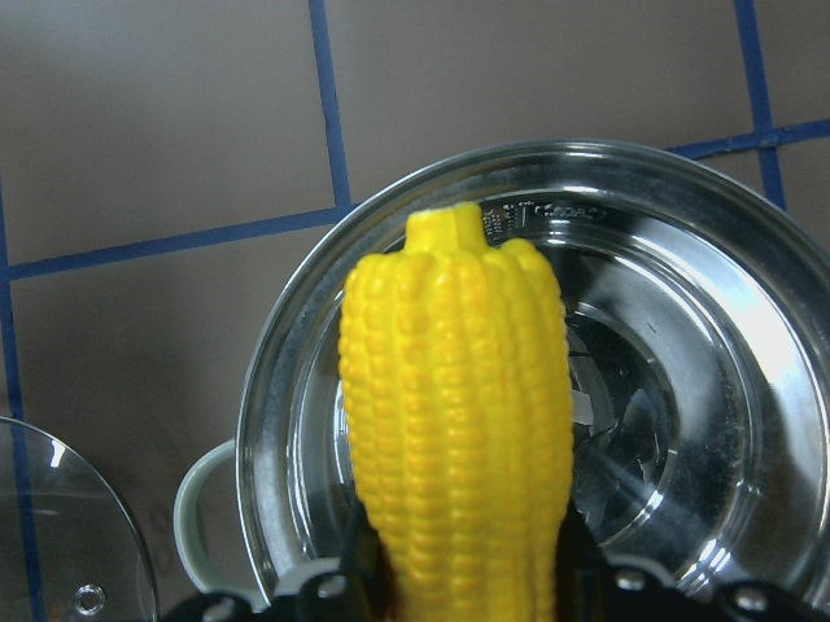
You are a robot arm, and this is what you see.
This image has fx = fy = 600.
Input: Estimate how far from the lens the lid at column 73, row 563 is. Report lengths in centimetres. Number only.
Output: 39.5
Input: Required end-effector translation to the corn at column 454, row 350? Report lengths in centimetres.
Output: left 0.4, up 5.2, back 2.3
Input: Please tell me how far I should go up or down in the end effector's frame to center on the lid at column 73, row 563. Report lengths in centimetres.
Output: down 13.1
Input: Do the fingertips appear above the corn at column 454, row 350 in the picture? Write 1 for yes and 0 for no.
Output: 0
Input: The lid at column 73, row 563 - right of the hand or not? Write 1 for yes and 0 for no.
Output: 0
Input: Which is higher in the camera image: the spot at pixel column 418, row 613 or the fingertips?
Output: the fingertips
